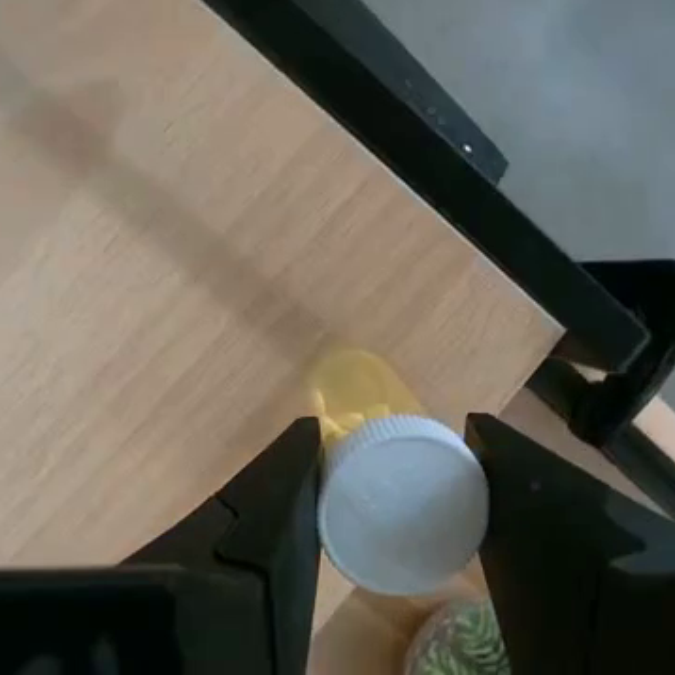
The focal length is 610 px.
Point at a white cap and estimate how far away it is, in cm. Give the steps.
Position in the image: (402, 508)
Opposite edges: (403, 415), (403, 592)
Apparent size = 592 − 415 = 177 px
Real size ≈ 2.6 cm
Distance = focal length × real size ÷ apparent size = 610 × 2.6 ÷ 177 = 9.0 cm
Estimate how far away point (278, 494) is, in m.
0.07
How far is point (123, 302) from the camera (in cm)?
15.2
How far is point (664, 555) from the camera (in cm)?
6.0
